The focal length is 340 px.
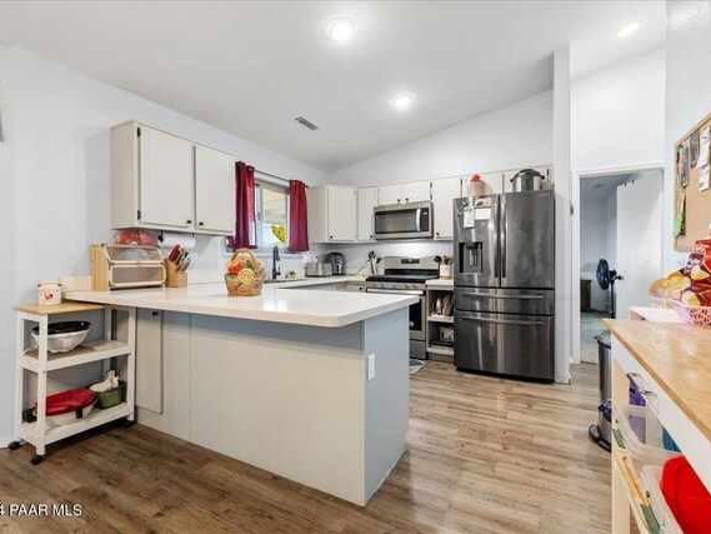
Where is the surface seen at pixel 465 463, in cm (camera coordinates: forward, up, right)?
(186, -108, 61)

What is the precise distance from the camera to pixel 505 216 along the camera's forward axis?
10.6 ft

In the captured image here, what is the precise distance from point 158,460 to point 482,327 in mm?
2803

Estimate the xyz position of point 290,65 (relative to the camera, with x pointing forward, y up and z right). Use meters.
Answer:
(2.74, 1.63, -0.53)

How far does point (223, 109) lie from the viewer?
3.14 meters

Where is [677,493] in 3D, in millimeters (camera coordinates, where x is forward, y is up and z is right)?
(759, -511, 729)

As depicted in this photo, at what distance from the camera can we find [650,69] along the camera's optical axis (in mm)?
3358

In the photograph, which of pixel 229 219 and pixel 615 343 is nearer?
pixel 615 343

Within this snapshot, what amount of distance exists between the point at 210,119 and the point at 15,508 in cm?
305

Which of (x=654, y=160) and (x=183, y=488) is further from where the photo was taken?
(x=654, y=160)

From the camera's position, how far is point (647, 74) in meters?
3.37

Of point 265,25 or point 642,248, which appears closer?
point 265,25

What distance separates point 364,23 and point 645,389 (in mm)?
2654

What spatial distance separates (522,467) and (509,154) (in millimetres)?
3376

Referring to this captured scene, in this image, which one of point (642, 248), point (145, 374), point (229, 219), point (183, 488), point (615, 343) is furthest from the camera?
point (642, 248)

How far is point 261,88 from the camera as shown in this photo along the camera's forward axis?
2.97 m

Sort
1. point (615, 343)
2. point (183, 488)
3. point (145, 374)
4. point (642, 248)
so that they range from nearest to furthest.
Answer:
point (615, 343) → point (183, 488) → point (145, 374) → point (642, 248)

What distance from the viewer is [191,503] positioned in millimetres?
1576

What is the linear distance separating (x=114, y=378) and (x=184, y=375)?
26.9 inches

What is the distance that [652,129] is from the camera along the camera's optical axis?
3375 millimetres

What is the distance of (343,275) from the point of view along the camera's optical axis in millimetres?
4845

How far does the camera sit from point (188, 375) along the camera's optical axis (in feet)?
6.81

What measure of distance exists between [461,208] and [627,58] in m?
2.26
